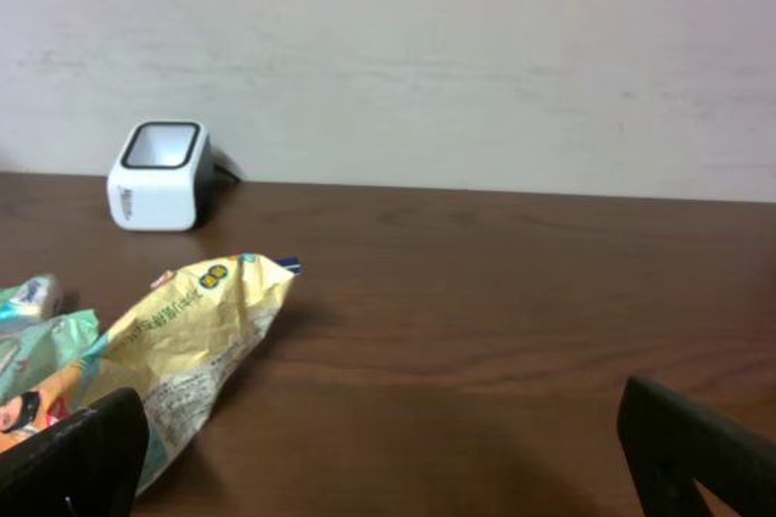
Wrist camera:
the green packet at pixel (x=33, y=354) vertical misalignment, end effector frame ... 0.097 m down
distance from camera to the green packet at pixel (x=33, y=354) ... 0.277 m
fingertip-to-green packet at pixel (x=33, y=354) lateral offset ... 0.204 m to the left
